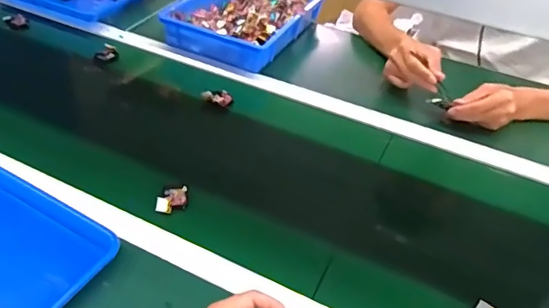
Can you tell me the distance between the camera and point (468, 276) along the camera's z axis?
124.6cm

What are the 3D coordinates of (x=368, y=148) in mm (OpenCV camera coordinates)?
(246, -9, 1351)

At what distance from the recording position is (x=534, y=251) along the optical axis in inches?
45.16

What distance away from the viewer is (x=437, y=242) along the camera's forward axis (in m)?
1.32

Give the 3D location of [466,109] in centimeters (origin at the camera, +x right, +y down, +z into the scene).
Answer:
(31.5, -6.9, 86.1)

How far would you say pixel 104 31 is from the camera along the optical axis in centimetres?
99.4

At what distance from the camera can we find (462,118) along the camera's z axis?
0.87m

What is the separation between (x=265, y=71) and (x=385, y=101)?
9.64 inches

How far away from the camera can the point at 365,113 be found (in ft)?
2.89

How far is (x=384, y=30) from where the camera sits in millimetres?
1084

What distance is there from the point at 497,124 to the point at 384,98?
213 mm

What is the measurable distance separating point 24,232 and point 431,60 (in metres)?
0.72

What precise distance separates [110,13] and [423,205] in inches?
36.66

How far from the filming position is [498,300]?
3.879 ft

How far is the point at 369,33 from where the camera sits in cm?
109.6

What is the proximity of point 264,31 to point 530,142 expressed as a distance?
1.744 feet

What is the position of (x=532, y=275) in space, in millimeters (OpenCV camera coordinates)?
(573, 280, 1136)
